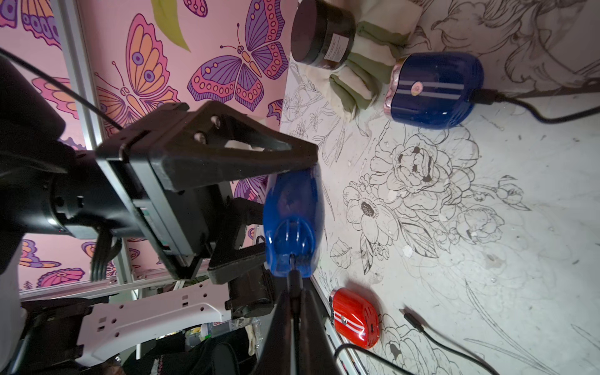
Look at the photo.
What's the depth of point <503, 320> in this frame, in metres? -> Estimated at 0.157 m.
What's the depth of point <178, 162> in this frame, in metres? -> Estimated at 0.093 m.
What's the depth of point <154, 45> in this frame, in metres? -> Estimated at 0.435 m.
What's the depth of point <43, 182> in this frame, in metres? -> Estimated at 0.122 m.
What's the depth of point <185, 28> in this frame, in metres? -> Estimated at 0.441 m.
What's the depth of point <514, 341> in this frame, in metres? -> Estimated at 0.152 m.
